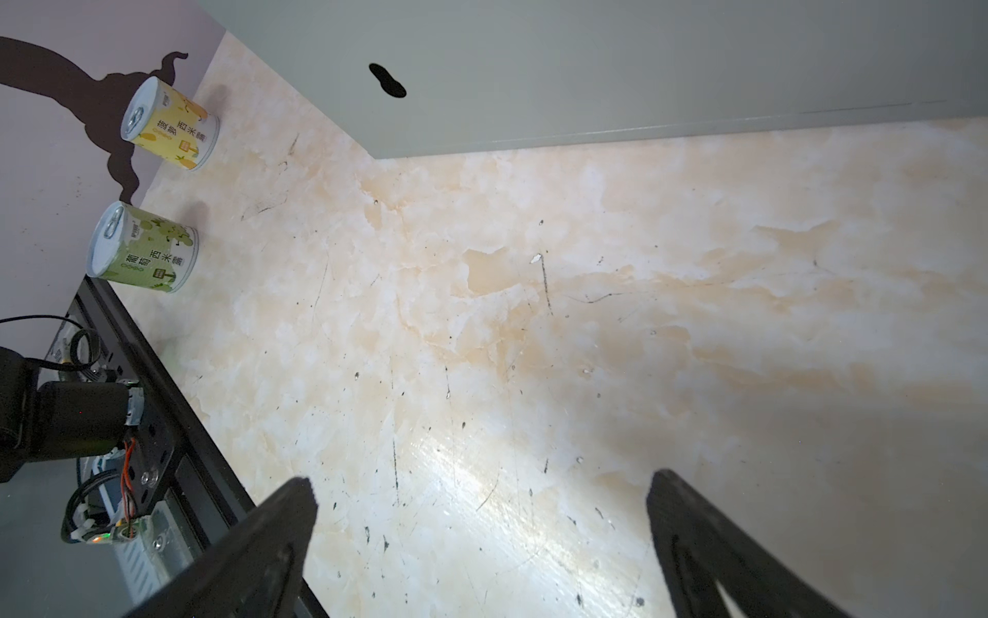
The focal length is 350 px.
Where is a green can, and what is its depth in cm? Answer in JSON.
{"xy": [142, 249], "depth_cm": 34.3}
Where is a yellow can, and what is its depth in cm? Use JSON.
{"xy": [169, 125], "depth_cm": 38.7}
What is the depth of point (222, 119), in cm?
43.1
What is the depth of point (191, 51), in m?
0.523
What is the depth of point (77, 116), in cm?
46.0
